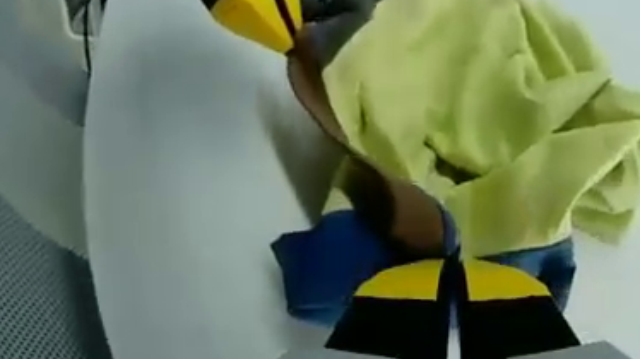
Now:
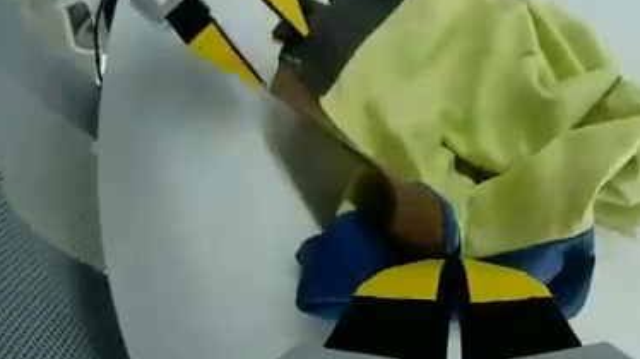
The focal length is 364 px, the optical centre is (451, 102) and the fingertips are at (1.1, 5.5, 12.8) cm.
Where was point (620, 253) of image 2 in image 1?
[602, 261]
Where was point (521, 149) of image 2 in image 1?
[501, 151]
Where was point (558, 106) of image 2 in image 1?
[541, 109]
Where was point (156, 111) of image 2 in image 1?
[153, 101]
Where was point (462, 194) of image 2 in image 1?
[443, 194]
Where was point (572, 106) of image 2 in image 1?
[556, 109]
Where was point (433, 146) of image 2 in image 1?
[417, 145]
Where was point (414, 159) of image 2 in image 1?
[402, 158]
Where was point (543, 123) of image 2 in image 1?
[525, 126]
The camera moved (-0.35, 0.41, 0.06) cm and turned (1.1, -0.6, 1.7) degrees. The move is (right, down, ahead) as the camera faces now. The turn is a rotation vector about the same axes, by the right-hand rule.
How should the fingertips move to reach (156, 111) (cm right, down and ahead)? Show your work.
In image 1: (153, 101)
Lens distortion: too large to triangulate
Depth by eye ≈ 19.7 cm
Right of the camera ≈ -21.2 cm
Down from the camera ≈ 0.7 cm
From the fingertips = (right, down, depth) − fingertips = (-21.2, 0.7, 19.7) − (1.1, 5.5, 12.8) = (-22.3, -4.8, 6.9) cm
Between the fingers? no
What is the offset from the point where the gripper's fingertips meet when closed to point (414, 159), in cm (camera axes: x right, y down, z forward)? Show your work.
In image 1: (402, 158)
Lens distortion: small
Without the rotation = (402, 158) rotated by (-1.1, 0.6, -1.7) degrees = (408, 166)
Disparity in y = 166 − 159 = 7 px, too small to triangulate
Depth by eye ≈ 17.6 cm
Right of the camera = (x − centre x) × depth ÷ focal length = (414 − 451) × 17.6 ÷ 364 = -1.8 cm
Down from the camera = (y − centre y) × depth ÷ focal length = (159 − 102) × 17.6 ÷ 364 = 2.8 cm
From the fingertips = (right, down, depth) − fingertips = (-1.8, 2.8, 17.6) − (1.1, 5.5, 12.8) = (-2.9, -2.7, 4.8) cm
Between the fingers? no
